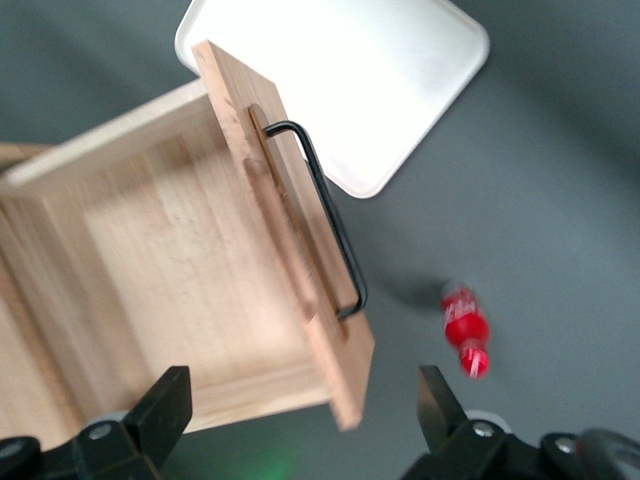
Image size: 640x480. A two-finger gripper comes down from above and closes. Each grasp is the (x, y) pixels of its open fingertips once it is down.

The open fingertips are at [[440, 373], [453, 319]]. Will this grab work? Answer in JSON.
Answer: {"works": false, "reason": "slips"}

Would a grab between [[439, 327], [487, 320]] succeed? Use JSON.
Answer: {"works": false, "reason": "misses"}

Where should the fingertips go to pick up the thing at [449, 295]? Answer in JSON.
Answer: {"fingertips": [[446, 351], [493, 342]]}

